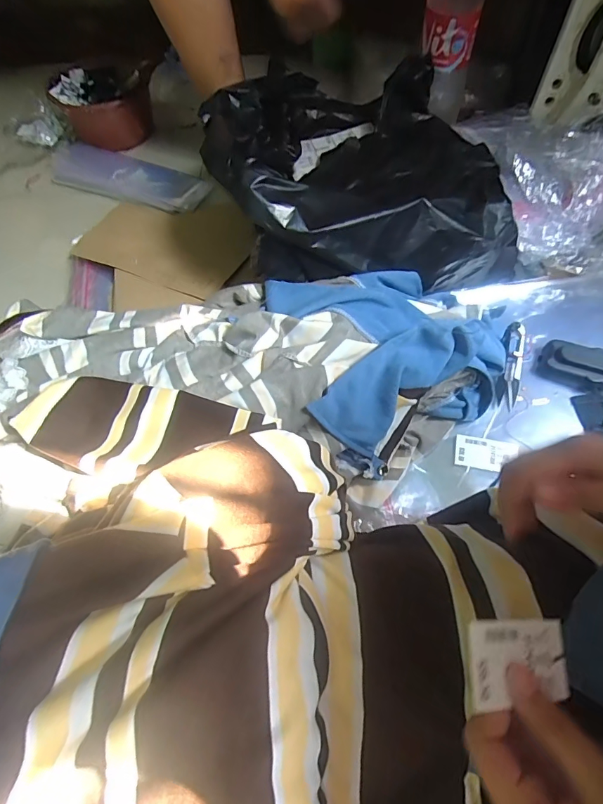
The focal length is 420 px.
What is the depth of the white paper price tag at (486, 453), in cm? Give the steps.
Edge pixels: (454, 443), (518, 454)
Real size ≈ 7.1 cm
Size in pixels = √((518 − 454)² + (454 − 443)²) = 65 px
Distance from the camera = focal length × real size / size in pixels = 420 × 7.1 / 65 = 45.9 cm
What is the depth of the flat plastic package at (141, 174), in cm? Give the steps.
Edge pixels: (51, 158), (203, 199)
Real size ≈ 27.3 cm
Size in pixels = √((203 − 51)² + (199 − 158)²) = 157 px
Distance from the camera = focal length × real size / size in pixels = 420 × 27.3 / 157 = 73.0 cm
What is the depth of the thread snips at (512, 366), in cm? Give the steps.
Edge pixels: (512, 323), (512, 409)
Real size ≈ 10.6 cm
Size in pixels = 409 − 323 = 86 px
Distance from the camera = focal length × real size / size in pixels = 420 × 10.6 / 86 = 51.8 cm
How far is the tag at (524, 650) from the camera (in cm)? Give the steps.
Edge pixels: (469, 666), (566, 666)
Real size ≈ 4.7 cm
Size in pixels = 566 − 469 = 97 px
Distance from the camera = focal length × real size / size in pixels = 420 × 4.7 / 97 = 20.4 cm
